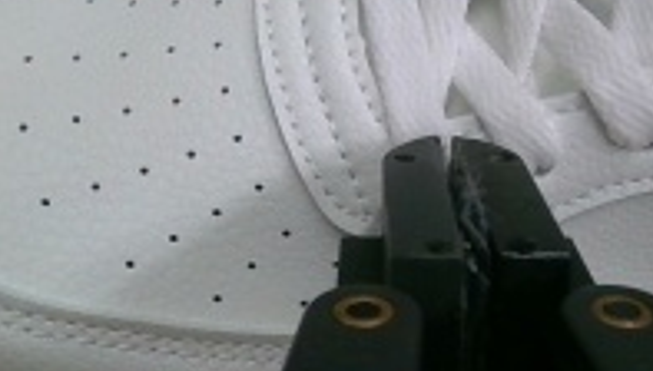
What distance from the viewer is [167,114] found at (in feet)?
0.41

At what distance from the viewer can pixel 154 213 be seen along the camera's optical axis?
119 mm

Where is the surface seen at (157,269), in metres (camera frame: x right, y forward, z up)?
(-0.026, 0.115, -0.013)

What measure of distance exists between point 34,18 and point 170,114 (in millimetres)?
36

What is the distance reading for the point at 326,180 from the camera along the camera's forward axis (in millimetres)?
118

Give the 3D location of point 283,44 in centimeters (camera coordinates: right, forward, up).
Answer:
(-0.7, 12.1, 2.4)

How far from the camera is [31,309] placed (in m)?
0.11

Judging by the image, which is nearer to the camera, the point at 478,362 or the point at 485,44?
the point at 478,362

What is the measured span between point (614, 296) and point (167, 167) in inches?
2.96

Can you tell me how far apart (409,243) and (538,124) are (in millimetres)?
41

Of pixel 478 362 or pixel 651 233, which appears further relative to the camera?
pixel 651 233

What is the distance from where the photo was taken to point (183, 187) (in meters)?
0.12

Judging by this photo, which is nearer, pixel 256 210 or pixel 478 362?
pixel 478 362

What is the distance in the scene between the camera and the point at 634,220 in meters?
0.12

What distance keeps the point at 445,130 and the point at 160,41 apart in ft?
0.18

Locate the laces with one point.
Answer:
(535, 8)

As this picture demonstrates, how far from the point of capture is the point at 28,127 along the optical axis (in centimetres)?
12.5

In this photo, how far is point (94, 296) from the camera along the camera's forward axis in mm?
113
